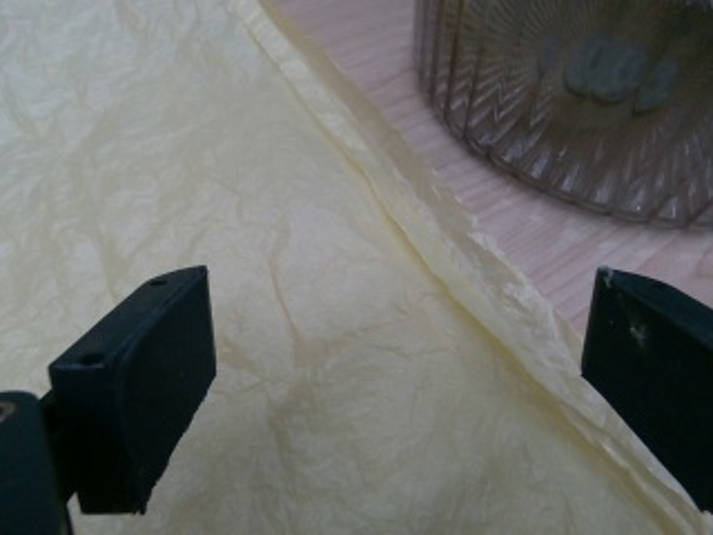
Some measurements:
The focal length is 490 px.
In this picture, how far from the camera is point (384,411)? 12.2 centimetres
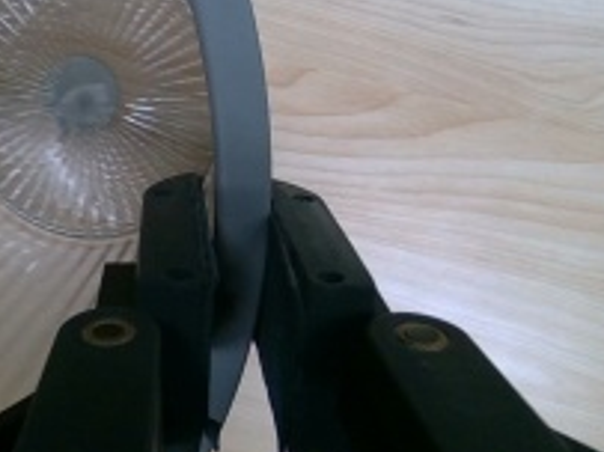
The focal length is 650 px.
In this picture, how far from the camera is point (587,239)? 39.0 centimetres
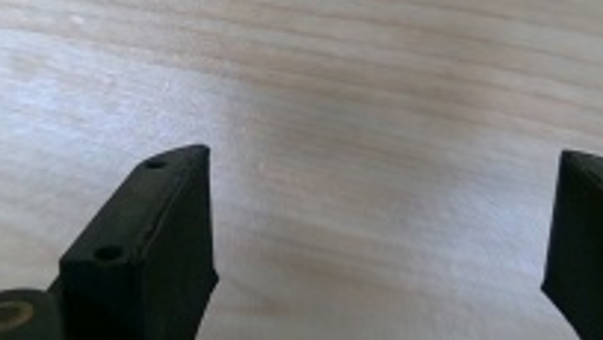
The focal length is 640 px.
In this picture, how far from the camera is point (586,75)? 12.6 centimetres
